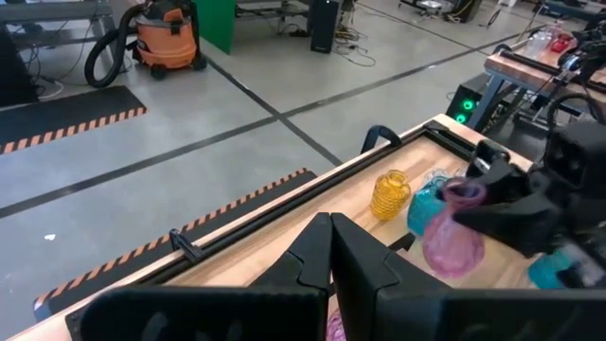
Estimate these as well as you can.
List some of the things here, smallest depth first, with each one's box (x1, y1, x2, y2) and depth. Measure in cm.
yellow glass vase: [370, 170, 411, 221]; 60.5 cm
red object: [551, 33, 573, 53]; 168.1 cm
black computer tower: [446, 73, 514, 133]; 223.9 cm
orange vacuum cleaner: [84, 0, 207, 88]; 257.5 cm
black speaker: [311, 0, 340, 54]; 349.4 cm

